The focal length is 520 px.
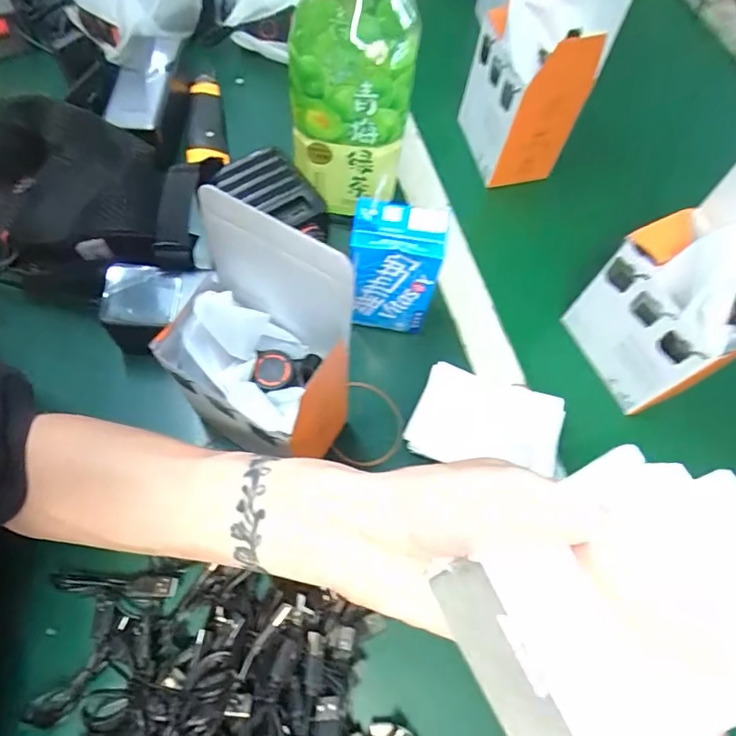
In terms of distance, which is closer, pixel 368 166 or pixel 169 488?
pixel 169 488

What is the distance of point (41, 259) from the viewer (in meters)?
0.397

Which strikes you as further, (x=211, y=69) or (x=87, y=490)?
(x=211, y=69)

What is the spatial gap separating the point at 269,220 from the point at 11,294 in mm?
293

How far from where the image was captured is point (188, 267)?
0.385 metres

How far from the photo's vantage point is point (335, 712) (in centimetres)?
28.9

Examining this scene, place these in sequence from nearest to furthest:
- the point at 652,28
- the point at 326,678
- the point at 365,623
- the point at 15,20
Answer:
the point at 326,678 → the point at 365,623 → the point at 652,28 → the point at 15,20

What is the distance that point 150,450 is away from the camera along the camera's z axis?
273mm

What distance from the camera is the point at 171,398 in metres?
0.423

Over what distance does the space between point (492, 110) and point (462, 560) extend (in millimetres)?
409

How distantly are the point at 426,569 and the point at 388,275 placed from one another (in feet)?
0.713

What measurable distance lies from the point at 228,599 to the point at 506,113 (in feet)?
1.419

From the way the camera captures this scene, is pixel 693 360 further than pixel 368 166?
No

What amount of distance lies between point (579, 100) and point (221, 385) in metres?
0.361

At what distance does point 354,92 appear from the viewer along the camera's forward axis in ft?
1.172

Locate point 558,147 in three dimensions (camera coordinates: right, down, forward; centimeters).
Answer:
(17.3, -20.2, 48.8)

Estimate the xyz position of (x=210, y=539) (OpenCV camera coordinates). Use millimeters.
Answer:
(-76, 83, 245)

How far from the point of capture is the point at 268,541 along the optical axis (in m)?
0.234

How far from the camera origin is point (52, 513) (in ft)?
0.907

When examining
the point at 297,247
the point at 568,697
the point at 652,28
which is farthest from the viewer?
the point at 652,28

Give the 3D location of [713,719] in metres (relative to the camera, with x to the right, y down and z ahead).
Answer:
(0.114, 0.117, 0.182)

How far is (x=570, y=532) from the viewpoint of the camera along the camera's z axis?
205 mm

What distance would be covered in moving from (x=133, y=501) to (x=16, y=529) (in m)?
0.104
